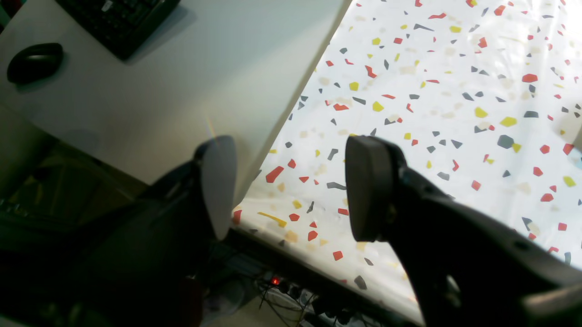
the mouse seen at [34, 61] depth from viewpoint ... 37.3 centimeters
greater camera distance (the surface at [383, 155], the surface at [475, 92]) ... The surface at [475, 92]
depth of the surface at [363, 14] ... 32.6 centimeters
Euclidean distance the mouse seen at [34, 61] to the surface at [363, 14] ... 49.8 centimeters
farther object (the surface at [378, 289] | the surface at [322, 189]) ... The surface at [322, 189]
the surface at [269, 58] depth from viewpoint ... 32.5 centimeters
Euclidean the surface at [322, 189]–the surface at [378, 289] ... 9.9 centimeters
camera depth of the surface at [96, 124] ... 33.2 centimeters
